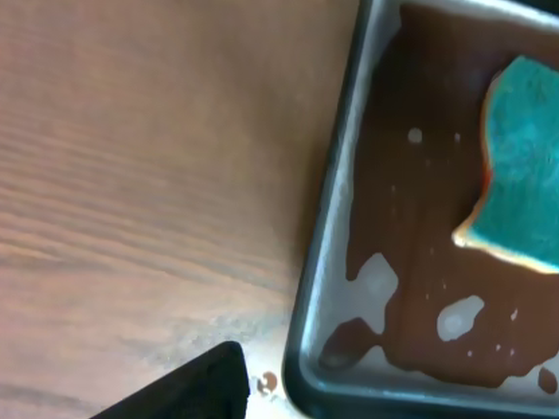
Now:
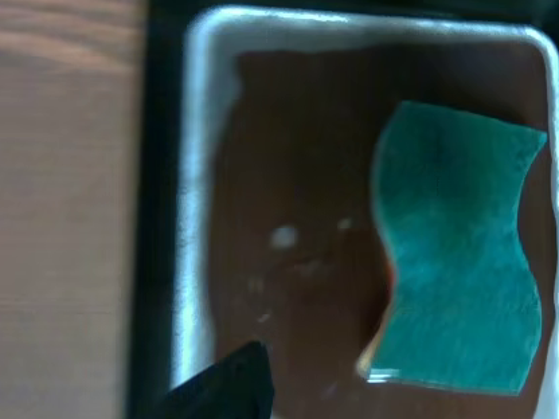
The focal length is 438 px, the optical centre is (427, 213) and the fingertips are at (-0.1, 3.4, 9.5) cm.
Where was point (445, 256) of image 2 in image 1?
[532, 165]
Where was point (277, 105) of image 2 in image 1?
[423, 44]
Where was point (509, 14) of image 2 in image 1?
out of view
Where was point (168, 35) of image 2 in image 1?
out of view
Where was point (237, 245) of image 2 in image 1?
[382, 133]
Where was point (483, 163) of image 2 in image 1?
out of view
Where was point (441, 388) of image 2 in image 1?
[511, 260]
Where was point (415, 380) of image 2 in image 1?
[498, 247]
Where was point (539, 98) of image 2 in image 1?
out of view
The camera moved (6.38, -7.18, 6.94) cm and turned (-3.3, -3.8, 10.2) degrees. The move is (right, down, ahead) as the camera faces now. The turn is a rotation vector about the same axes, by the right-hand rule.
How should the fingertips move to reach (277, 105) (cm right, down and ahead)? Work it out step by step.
In image 1: (423, 44)
Lens distortion: small
Without the rotation = (423, 44) rotated by (3.3, 3.8, -10.2) degrees = (419, 15)
Parallax in x = 419 − 277 = 142 px
Pixels from centre = 419 − 427 = -8 px
Depth = (focal length × move right − pixels from centre × move ahead) / parallax = (438 × 6.38 − (-8) × 6.94) / 142 = (2794.44 − (-55.52)) / 142 = 2849.96 / 142 = 20.1 cm
Right of the camera = (x − centre x) × depth / focal length = (277 − 427) × 20.1 / 438 = -6.9 cm
Down from the camera = (y − centre y) × depth / focal length = (105 − 213) × 20.1 / 438 = -5.0 cm
Offset = (right, down, depth) − fingertips = (-6.9, -5.0, 20.1) − (-0.1, 3.4, 9.5) = (-6.8, -8.4, 10.6) cm
Would the fingertips close on that exact spot? no
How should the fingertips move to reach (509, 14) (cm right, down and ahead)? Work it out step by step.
In image 1: out of view, so can't triangulate
Depth by eye ≈ 20.9 cm
Right of the camera = (x − centre x) × depth / focal length = (509 − 427) × 20.9 / 438 = 3.9 cm
Down from the camera = (y − centre y) × depth / focal length = (14 − 213) × 20.9 / 438 = -9.5 cm
Offset = (right, down, depth) − fingertips = (3.9, -9.5, 20.9) − (-0.1, 3.4, 9.5) = (4.0, -12.9, 11.4) cm
Would the fingertips close on that exact spot? no
